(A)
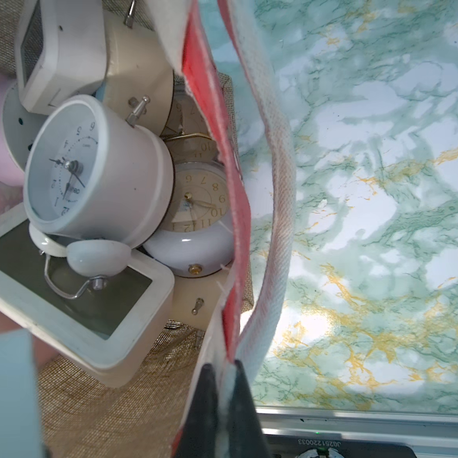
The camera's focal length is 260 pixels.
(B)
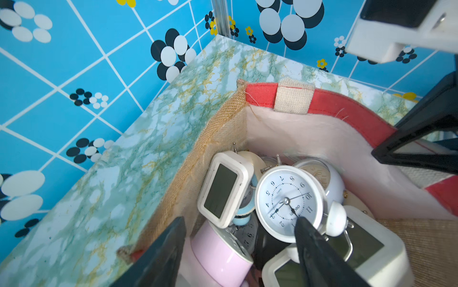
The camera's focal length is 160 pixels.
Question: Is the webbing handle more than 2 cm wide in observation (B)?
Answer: yes

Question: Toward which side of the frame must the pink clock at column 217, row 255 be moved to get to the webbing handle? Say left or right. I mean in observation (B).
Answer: right

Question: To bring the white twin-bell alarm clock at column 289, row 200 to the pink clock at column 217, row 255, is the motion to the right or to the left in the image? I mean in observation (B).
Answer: left

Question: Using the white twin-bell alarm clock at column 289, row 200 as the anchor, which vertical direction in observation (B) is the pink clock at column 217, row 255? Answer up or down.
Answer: down

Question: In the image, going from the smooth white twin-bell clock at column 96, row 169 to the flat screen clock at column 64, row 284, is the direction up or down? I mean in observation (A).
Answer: down

